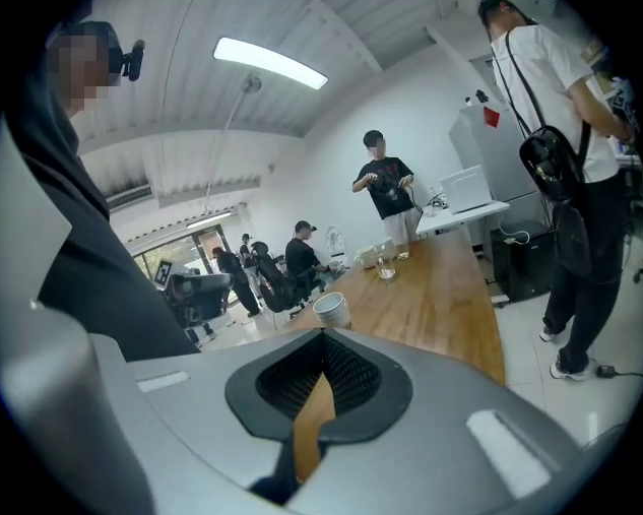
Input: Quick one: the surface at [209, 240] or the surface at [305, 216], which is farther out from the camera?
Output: surface at [209, 240]
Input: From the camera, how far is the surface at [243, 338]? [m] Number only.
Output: 2.14
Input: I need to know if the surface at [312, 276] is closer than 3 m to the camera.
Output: Yes
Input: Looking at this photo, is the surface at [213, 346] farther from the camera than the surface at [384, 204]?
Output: Yes
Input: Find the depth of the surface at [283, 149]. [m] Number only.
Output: 2.72
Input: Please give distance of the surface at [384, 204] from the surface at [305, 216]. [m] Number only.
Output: 1.86
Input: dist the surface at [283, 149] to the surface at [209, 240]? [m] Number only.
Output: 3.56
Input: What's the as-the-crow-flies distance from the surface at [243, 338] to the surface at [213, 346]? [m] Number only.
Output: 0.68
